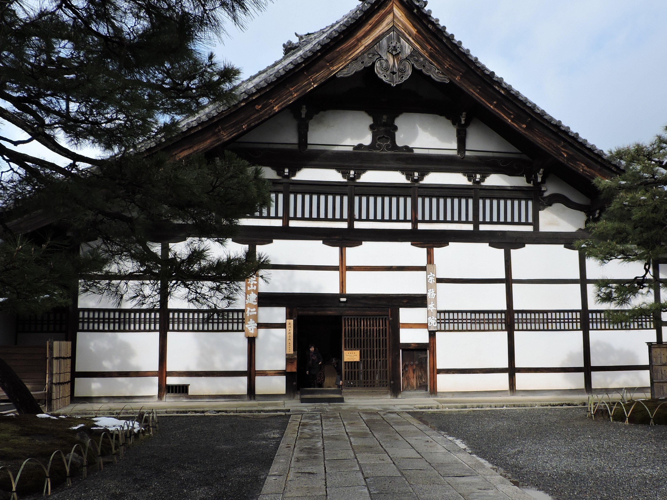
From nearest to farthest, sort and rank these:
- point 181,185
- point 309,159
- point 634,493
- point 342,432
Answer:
point 634,493
point 181,185
point 342,432
point 309,159

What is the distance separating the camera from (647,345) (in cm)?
1123

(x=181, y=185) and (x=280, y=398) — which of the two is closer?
(x=181, y=185)

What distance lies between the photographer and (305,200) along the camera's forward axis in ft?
41.3

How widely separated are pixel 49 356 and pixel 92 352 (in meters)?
1.34

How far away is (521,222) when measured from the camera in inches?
505

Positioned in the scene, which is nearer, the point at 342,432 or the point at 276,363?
the point at 342,432

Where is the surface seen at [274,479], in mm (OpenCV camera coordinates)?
(-559, 2198, 5095)

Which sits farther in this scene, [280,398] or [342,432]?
[280,398]

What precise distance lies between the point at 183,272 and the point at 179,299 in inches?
232

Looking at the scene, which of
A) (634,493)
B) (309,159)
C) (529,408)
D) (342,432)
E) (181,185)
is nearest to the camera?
(634,493)

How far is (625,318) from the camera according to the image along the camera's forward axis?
9.07 meters

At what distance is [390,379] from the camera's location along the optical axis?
1224 centimetres

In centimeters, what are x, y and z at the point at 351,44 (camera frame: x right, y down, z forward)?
(41, -438, 1185)

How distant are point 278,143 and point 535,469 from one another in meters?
9.35

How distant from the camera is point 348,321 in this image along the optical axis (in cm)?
1252

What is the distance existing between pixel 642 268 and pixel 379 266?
6.78m

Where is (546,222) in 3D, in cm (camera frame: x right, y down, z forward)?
(522, -66, 1289)

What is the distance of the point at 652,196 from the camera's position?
28.0 ft

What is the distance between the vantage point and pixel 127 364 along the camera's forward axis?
11737 mm

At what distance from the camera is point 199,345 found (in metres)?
11.9

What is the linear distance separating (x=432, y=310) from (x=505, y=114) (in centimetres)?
474

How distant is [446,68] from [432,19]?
1.05m
